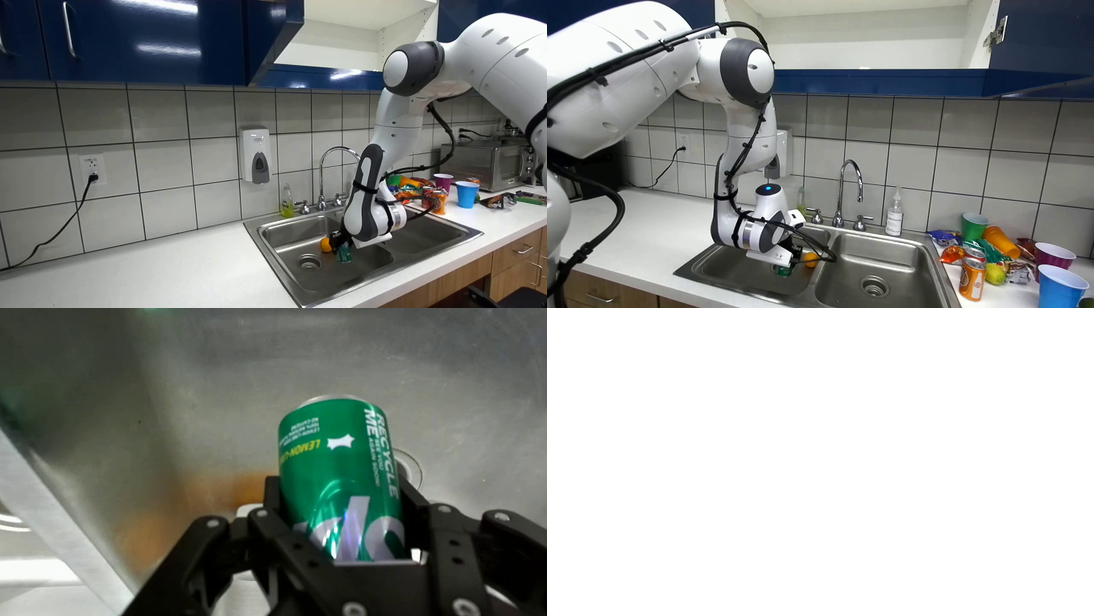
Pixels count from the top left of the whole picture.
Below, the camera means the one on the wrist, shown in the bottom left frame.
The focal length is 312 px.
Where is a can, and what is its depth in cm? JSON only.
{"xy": [333, 462], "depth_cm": 13.2}
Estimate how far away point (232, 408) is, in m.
0.243
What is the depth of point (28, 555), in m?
0.375
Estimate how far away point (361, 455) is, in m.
0.133
